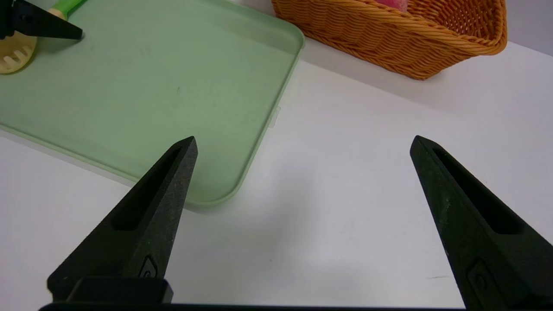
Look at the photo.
From the viewpoint of this photo, the point at (37, 147) is 25.4 centimetres away.
From the viewpoint of this photo, the table at pixel (367, 151) is 30.5 centimetres away.
From the viewpoint of this photo, the point at (385, 112) is 33.7 centimetres away.
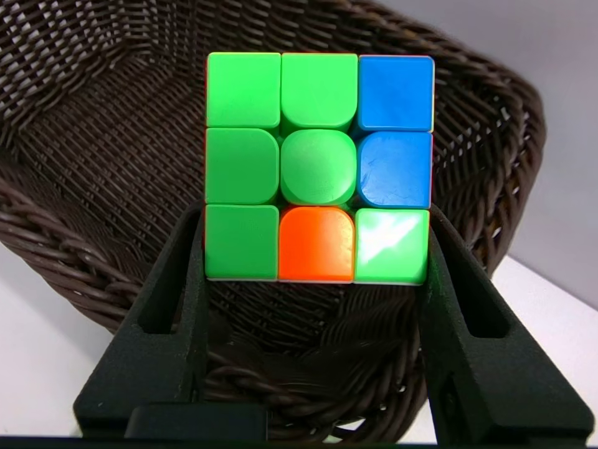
From the viewpoint of this photo, the point at (453, 258) is 11.1 centimetres away.
From the viewpoint of this photo, the cube at pixel (318, 167) is 11.0 centimetres away.
From the viewpoint of this photo, the point at (41, 36) is 23.8 centimetres away.
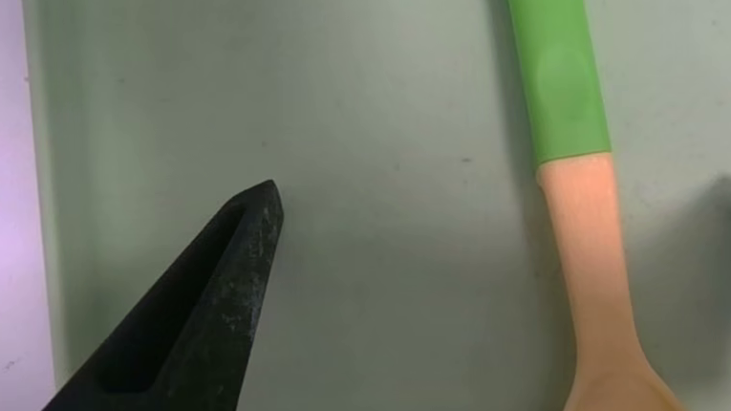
From the viewpoint of this photo, the point at (249, 266) is 10.5 centimetres away.
From the viewpoint of this photo, the green-handled pasta spoon at pixel (590, 260) is 10.3 centimetres away.
From the viewpoint of this photo, the point at (60, 167) is 13.9 centimetres away.
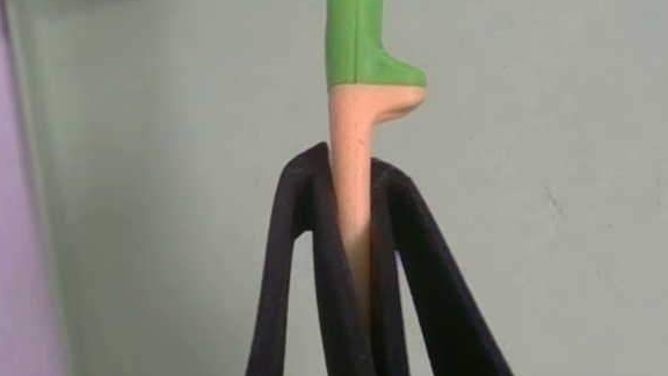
From the viewpoint of this photo, the point at (357, 130) is 11.3 centimetres away.
From the viewpoint of this photo, the point at (520, 107) is 24.8 centimetres away.
From the viewpoint of this photo, the point at (172, 254) is 23.2 centimetres away.
